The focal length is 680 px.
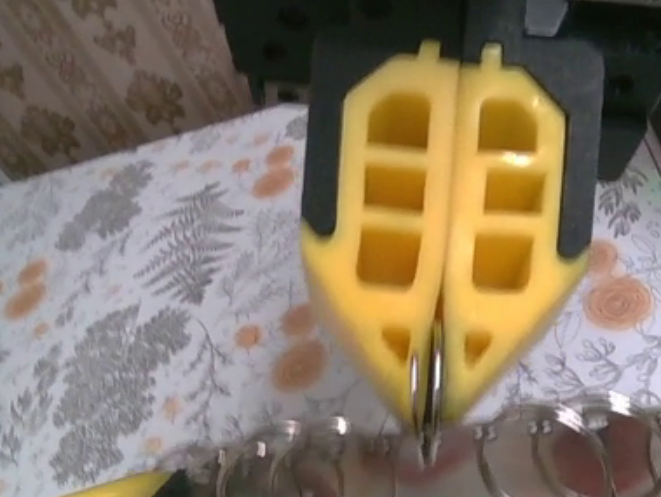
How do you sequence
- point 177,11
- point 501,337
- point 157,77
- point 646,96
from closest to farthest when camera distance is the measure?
point 501,337 → point 646,96 → point 177,11 → point 157,77

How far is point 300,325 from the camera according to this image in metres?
0.473

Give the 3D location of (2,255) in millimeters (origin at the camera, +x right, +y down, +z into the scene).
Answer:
(-317, 7, 706)

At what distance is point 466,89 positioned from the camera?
117mm

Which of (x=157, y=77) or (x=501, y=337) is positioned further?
(x=157, y=77)

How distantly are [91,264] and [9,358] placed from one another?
10.3cm

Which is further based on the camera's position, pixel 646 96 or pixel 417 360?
pixel 646 96

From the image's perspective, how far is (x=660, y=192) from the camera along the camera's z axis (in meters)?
0.427

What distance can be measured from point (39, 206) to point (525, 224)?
724 millimetres

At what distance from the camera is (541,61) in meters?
0.117

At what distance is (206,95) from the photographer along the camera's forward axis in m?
0.784

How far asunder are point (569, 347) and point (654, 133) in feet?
0.646

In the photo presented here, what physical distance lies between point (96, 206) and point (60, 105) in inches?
7.06

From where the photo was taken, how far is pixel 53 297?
2.021 ft

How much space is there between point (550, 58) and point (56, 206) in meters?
0.698

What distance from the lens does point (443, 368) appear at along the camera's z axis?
0.368 feet

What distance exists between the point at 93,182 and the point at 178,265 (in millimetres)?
225

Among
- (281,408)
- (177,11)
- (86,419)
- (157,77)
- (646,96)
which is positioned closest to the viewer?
(646,96)

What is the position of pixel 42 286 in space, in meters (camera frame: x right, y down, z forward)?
(-0.251, 0.034, 0.634)

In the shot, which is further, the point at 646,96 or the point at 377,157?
the point at 646,96

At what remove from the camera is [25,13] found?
2.425 feet

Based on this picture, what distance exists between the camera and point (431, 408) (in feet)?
0.367

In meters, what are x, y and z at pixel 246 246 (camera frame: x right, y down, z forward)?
(-0.066, -0.001, 0.561)
